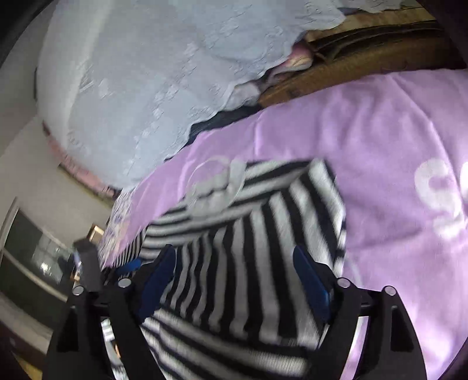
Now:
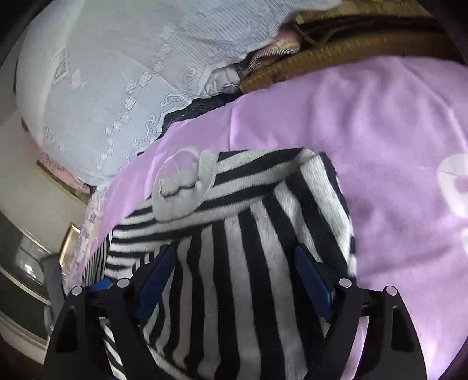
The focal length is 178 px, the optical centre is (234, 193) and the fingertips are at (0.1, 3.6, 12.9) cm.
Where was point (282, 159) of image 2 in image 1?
[296, 167]
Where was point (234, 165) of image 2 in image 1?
[259, 171]
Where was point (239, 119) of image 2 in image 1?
[262, 133]
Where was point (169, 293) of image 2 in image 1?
[206, 272]
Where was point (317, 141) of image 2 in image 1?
[322, 154]
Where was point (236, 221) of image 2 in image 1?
[260, 215]
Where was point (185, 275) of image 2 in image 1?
[221, 259]
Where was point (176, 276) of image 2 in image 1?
[211, 260]
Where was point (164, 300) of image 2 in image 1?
[199, 280]
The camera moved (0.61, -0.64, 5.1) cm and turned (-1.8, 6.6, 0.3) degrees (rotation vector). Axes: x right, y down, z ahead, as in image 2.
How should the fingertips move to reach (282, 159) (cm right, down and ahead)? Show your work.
In image 1: (296, 167)
Lens distortion: small
With the camera's turn undone = (296, 167) rotated by (1.8, -6.6, -0.3) degrees = (274, 162)
Shift in x = 274 − 282 = -8 px, too small to triangulate
Depth ≈ 14.7 cm
Right of the camera ≈ 4.1 cm
Down from the camera ≈ -2.9 cm
From the fingertips = (right, down, depth) − fingertips = (4.1, -2.9, 14.7) − (0.1, 3.6, 12.9) = (4.0, -6.5, 1.8) cm
Between the fingers? no
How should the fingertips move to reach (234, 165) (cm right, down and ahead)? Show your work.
In image 1: (259, 171)
Lens distortion: small
With the camera's turn undone = (259, 171) rotated by (1.8, -6.6, -0.3) degrees = (238, 165)
Shift in x = 238 − 234 = 4 px, too small to triangulate
Depth ≈ 18.7 cm
Right of the camera ≈ -0.1 cm
Down from the camera ≈ -3.1 cm
From the fingertips = (right, down, depth) − fingertips = (-0.1, -3.1, 18.7) − (0.1, 3.6, 12.9) = (-0.2, -6.7, 5.8) cm
Between the fingers? no
